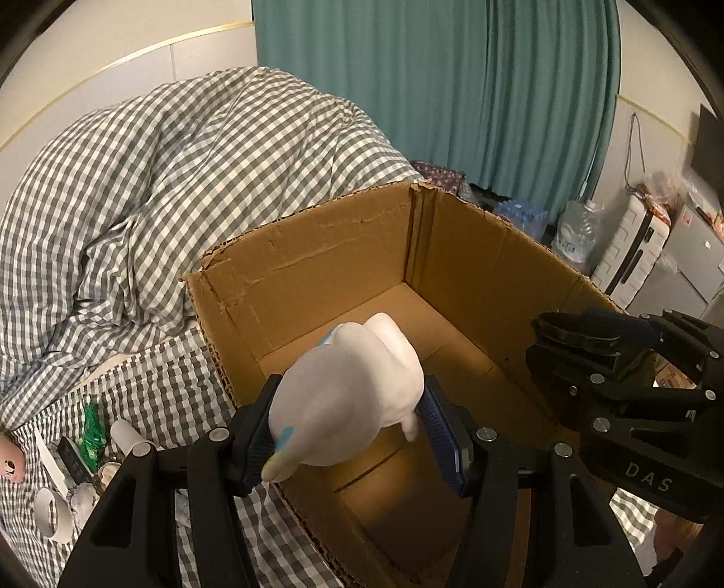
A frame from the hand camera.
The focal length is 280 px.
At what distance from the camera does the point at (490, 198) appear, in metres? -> approx. 1.818 metres
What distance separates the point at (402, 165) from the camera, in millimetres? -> approx. 385 millimetres
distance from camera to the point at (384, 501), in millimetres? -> approx. 190 millimetres
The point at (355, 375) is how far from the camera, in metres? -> approx. 0.088 metres
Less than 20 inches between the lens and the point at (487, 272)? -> yes
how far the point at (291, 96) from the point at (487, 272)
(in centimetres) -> approx. 35.0 centimetres
